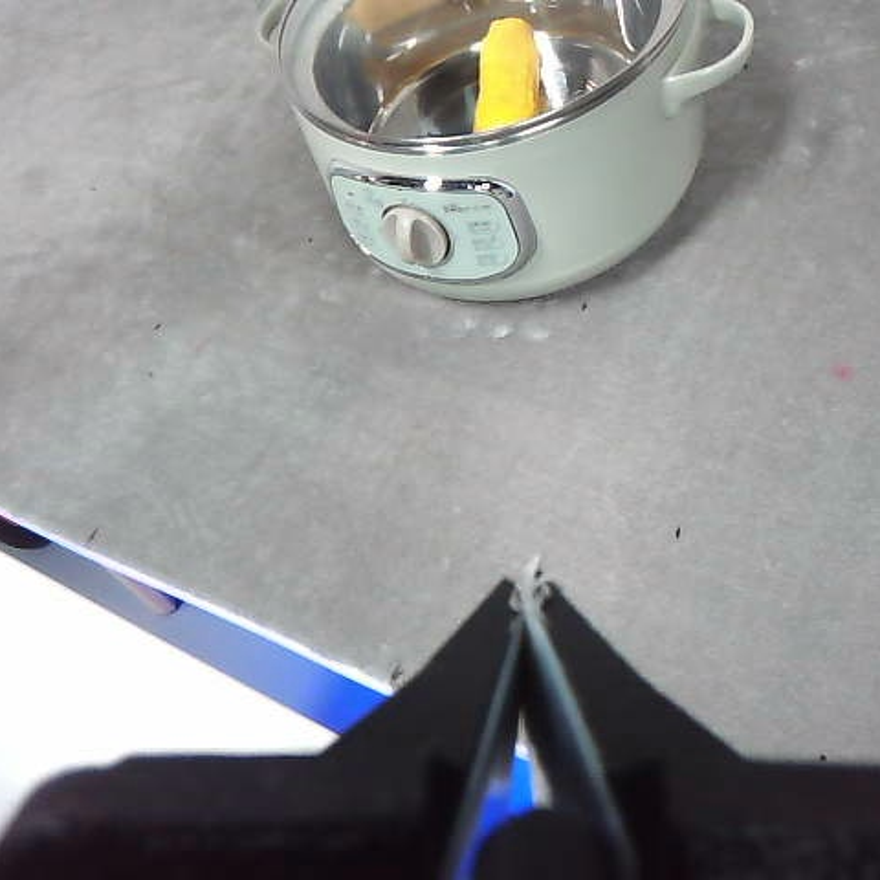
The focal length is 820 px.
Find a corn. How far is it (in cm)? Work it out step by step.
Pixel: (505, 76)
Edges: (479, 75), (539, 75)
Apparent size = 539 - 479 = 60 px
Real size ≈ 3.9 cm
Depth = focal length × real size / apparent size = 820 × 3.9 / 60 = 53.3 cm
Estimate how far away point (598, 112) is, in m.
0.41
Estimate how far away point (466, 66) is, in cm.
57.3
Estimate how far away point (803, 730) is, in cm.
37.3
